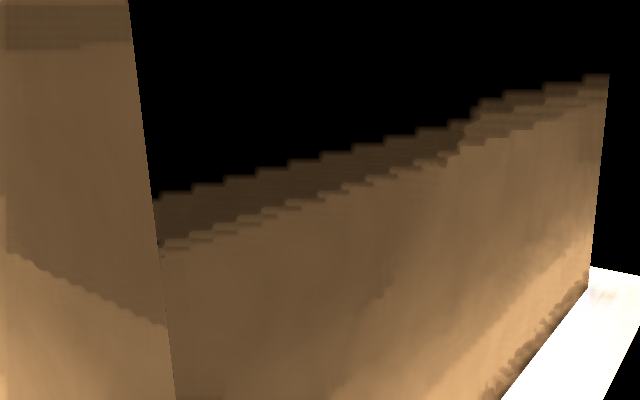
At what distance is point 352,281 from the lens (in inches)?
64.77

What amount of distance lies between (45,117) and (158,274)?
511 millimetres

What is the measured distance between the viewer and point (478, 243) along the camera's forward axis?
7.826 feet

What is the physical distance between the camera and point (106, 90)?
1.073 metres

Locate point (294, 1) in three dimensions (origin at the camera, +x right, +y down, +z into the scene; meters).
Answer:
(-0.062, -0.479, 1.283)

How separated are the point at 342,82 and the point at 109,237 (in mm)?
727

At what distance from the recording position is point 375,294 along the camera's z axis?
176.2cm

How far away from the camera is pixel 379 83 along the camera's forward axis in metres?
1.609

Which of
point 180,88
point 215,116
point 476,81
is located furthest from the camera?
point 476,81

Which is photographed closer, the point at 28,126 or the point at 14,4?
the point at 14,4

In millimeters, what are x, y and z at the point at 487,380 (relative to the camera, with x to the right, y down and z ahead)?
(861, 928, 2733)

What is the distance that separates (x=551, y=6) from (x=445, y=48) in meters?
1.163

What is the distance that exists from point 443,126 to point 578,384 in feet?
6.578

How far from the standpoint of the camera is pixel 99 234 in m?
1.232

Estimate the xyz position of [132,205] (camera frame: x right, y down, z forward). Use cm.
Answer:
(-39.1, 1.1, 110.8)

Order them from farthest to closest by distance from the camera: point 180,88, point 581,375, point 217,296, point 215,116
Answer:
point 581,375
point 217,296
point 215,116
point 180,88

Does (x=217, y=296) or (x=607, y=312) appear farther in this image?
(x=607, y=312)

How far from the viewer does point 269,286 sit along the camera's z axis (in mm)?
1355

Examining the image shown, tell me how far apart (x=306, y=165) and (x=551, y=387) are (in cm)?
242.4

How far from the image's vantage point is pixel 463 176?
2.164 m

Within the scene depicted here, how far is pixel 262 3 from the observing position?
120.5 cm

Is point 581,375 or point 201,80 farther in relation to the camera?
point 581,375

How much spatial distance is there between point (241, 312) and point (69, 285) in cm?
48.8
